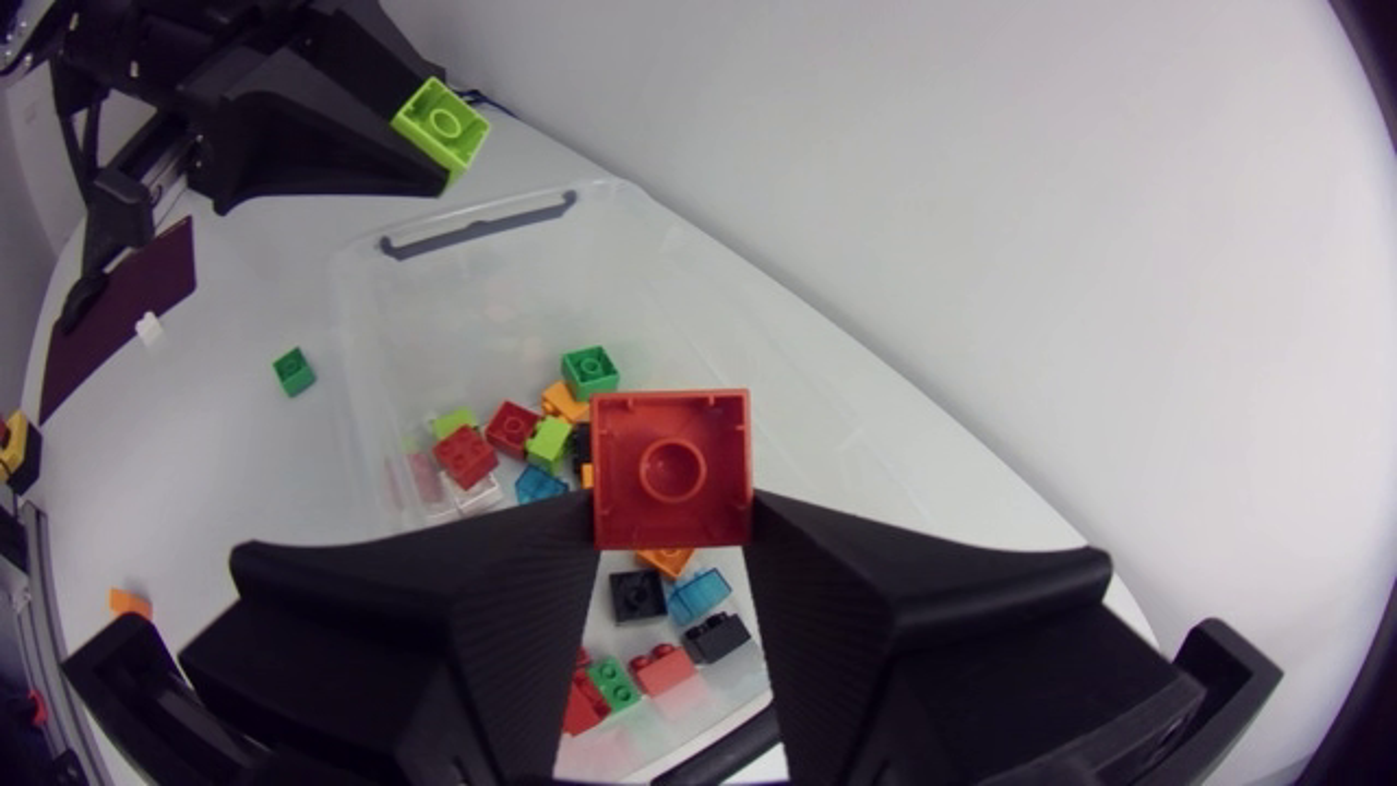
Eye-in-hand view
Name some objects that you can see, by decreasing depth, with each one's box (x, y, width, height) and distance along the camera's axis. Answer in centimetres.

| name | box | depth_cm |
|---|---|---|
| orange toy brick | [541, 380, 48, 44] | 34.9 |
| green toy brick | [561, 345, 59, 57] | 34.3 |
| black toy brick | [570, 421, 22, 55] | 33.3 |
| green toy brick | [273, 347, 44, 50] | 32.9 |
| blue toy brick | [515, 465, 53, 39] | 31.8 |
| orange toy brick | [635, 548, 59, 33] | 29.6 |
| black toy brick | [609, 570, 59, 52] | 28.4 |
| blue toy brick | [668, 568, 63, 59] | 27.9 |
| clear plastic bin | [334, 179, 524, 603] | 27.4 |
| black toy brick | [683, 614, 68, 50] | 26.0 |
| green toy brick | [587, 657, 55, 55] | 24.5 |

